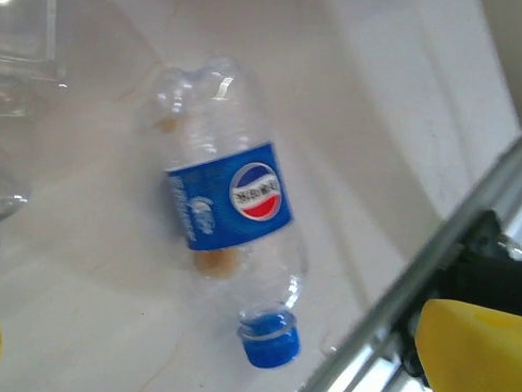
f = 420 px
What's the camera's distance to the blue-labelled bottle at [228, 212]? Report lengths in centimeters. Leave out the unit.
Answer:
19.1
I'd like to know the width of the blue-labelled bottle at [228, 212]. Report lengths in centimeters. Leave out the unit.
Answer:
5.2
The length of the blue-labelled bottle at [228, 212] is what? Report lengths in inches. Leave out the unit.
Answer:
6.1
